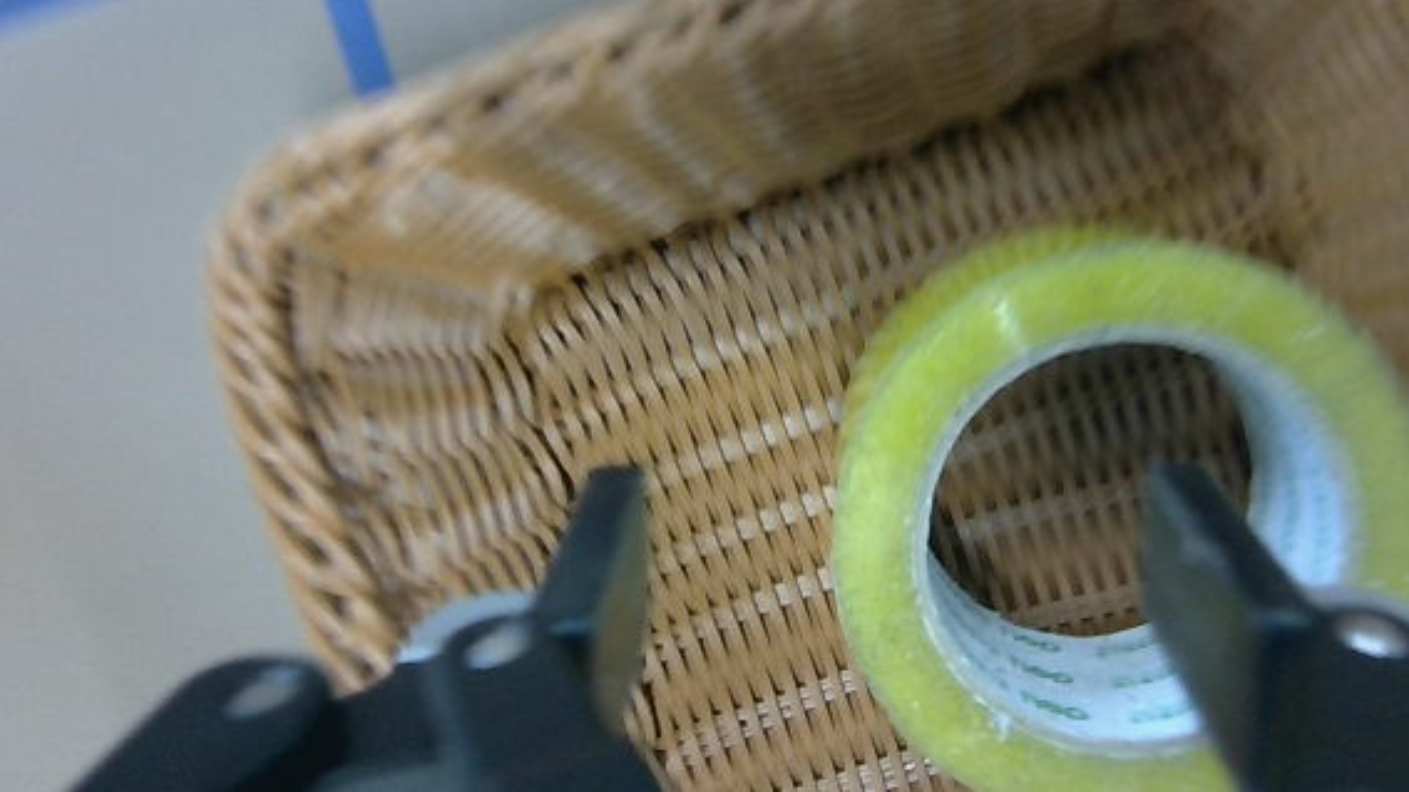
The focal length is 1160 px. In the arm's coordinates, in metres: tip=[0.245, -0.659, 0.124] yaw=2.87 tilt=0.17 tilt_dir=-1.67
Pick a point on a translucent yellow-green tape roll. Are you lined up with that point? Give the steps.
Translucent yellow-green tape roll: at (1074, 731)
Where the gripper would land: (895, 453)
Offset right in the picture ≈ 0.033 m
Offset up in the picture ≈ -0.054 m
Picture right, in the arm's axes = (cos(yaw), sin(yaw)) = (cos(2.87), sin(2.87)) = (-0.963, 0.268)
Picture up, in the arm's axes = (-sin(yaw), cos(yaw)) = (-0.268, -0.963)
Move = offset right × picture right + offset up × picture up = 0.033 × (-0.963, 0.268) + (-0.054) × (-0.268, -0.963) = (-0.017, 0.061) m
Goal = tip + move = (0.245, -0.659) + (-0.017, 0.061) = (0.228, -0.598) m
Length of the move = √((-0.017)² + 0.061²) = 0.063 m
Lined up (within 0.02 m)? 0.063 ≥ 0.02, so no
